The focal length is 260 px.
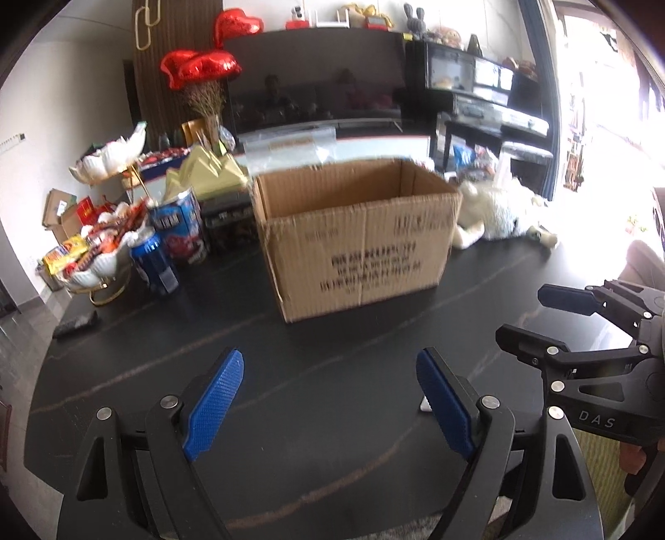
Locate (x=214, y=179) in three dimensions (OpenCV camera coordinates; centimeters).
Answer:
(-24.0, -21.6, 46.5)

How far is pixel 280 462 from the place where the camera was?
20.1cm

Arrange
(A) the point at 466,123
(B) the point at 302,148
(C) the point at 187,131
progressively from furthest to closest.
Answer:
(A) the point at 466,123, (C) the point at 187,131, (B) the point at 302,148

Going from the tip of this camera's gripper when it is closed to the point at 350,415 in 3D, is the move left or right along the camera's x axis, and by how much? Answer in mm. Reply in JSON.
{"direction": "right", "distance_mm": 22}

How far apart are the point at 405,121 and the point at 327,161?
4.820 feet

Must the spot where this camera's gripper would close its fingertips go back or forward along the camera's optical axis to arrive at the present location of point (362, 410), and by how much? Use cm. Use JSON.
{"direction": "forward", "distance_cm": 10.9}

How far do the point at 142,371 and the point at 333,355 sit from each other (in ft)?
0.88

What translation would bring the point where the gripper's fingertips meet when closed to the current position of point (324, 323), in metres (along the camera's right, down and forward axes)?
(-0.006, 0.018, 0.195)

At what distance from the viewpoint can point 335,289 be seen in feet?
1.01

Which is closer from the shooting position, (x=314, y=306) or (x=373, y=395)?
(x=373, y=395)

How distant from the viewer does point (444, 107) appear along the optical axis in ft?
3.89

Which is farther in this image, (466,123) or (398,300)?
(466,123)

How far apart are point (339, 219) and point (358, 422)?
0.20m

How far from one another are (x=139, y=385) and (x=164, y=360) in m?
0.06

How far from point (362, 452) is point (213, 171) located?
0.55 m

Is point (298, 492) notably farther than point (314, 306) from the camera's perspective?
No

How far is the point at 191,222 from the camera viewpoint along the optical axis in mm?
395

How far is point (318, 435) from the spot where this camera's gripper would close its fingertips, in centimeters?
14.8

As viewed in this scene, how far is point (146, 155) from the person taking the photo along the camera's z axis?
1.18 meters

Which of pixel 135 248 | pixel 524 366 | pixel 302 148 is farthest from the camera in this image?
pixel 302 148

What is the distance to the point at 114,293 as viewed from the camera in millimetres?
392

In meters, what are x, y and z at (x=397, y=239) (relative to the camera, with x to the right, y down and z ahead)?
(0.076, -0.048, 0.277)

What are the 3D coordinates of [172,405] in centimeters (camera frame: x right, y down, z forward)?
(-5.4, 4.2, 6.8)

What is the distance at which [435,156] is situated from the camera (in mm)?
1491

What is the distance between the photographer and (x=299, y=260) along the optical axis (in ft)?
0.86

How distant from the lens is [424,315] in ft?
1.06

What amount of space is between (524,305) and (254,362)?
1.330 ft
